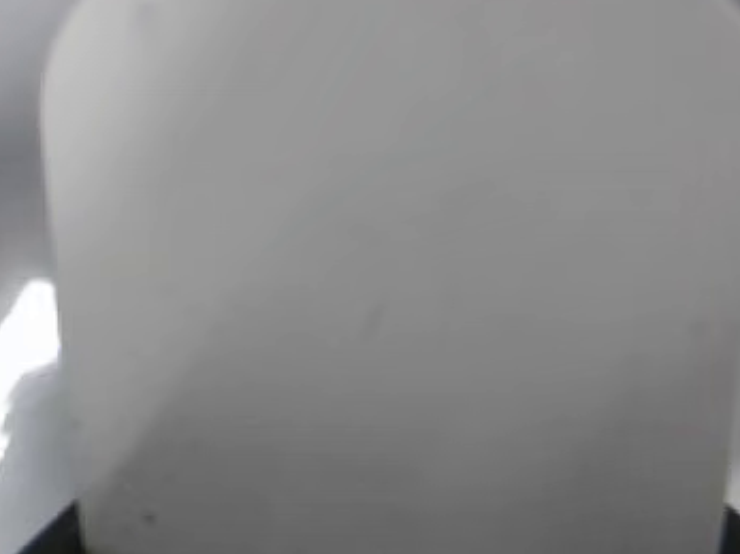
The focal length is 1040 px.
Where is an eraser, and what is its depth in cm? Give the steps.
Position in the image: (401, 356)
Endpoints: (69, 412), (734, 412)
Span in the image = 734 − 69 = 665 px
True span ≈ 6.0 cm
Depth = focal length × true span ÷ span in the image = 1040 × 6.0 ÷ 665 = 9.4 cm
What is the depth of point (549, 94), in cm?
8.4
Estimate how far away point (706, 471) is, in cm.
9.6
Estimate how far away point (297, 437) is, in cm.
9.5
